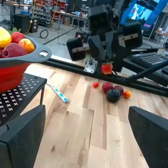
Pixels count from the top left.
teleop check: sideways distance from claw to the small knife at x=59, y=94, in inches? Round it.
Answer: left: 2 in
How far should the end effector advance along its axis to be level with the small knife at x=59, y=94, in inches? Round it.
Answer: about 12 in
